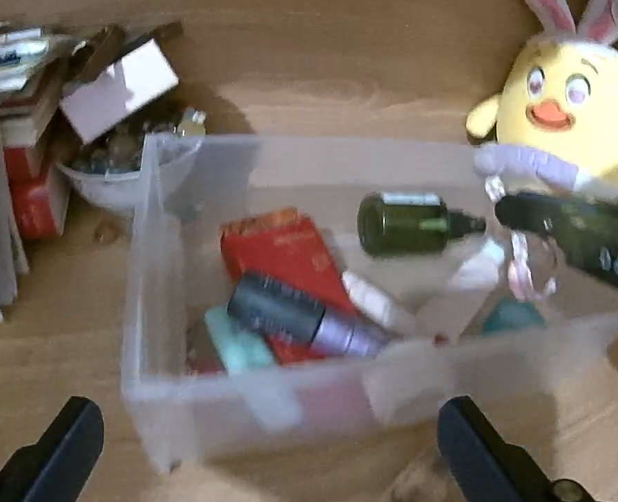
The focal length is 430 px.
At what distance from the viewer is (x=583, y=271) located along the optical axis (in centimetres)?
13.9

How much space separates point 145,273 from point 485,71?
0.393 meters

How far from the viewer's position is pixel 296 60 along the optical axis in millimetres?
333

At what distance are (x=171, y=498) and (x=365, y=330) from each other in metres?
0.121

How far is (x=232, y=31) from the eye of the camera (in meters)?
0.299

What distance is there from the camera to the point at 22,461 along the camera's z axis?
0.218 ft

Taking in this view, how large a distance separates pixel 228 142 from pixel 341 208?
0.309 ft

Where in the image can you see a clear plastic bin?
(160, 251)

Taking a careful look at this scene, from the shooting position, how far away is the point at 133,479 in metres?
0.157

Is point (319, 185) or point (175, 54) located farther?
point (175, 54)

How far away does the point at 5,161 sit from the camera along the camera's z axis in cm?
19.9

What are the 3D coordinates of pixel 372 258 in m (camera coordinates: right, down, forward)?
(0.043, 0.005, 0.286)

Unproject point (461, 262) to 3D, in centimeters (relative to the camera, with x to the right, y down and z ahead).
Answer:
(11.1, 0.7, 29.7)

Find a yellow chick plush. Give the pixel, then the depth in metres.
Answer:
(570,112), 0.298 metres

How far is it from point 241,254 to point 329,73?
20.3 centimetres

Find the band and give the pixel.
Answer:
(525, 265)

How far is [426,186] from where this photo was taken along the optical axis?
0.975 ft

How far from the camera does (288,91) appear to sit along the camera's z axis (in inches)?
13.74

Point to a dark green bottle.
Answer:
(403, 223)

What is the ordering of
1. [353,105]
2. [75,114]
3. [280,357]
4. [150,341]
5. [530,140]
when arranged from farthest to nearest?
[353,105]
[530,140]
[75,114]
[280,357]
[150,341]

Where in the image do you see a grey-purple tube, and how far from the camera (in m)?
(299, 314), 0.201 m

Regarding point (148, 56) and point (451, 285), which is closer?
point (148, 56)

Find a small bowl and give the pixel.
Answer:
(107,182)
